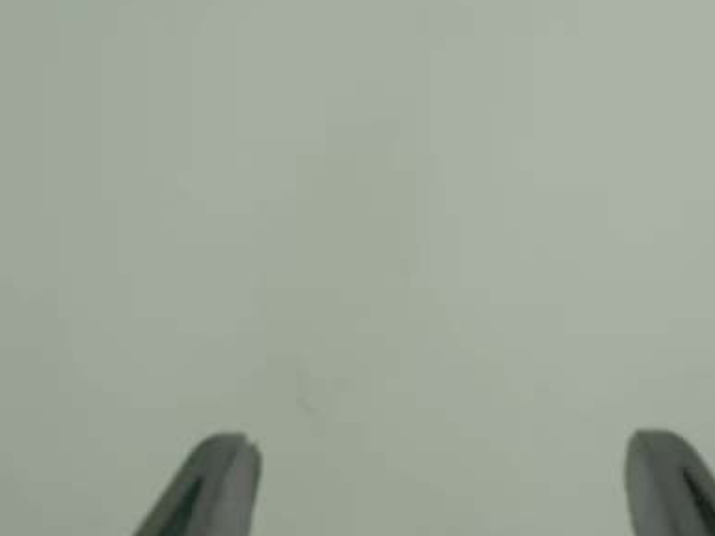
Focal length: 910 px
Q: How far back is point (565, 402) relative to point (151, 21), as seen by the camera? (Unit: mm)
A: Approx. 88 millimeters
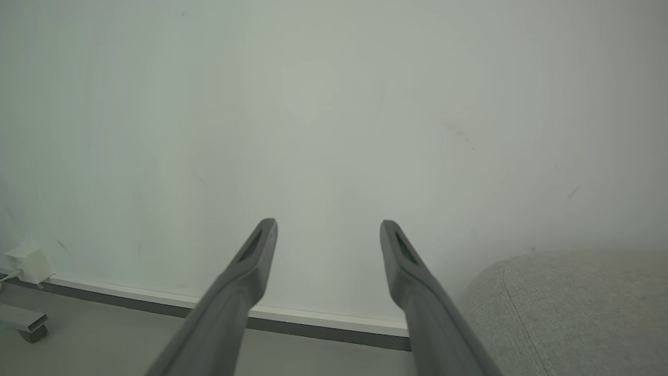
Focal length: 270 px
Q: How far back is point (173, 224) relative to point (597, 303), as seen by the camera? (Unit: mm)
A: Approx. 328 millimeters
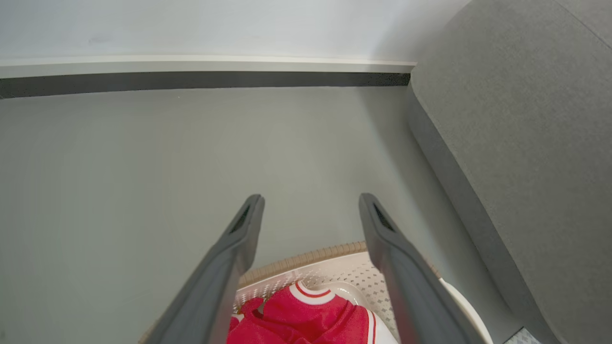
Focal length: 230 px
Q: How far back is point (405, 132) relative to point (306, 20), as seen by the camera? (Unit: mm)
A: Approx. 164 millimeters
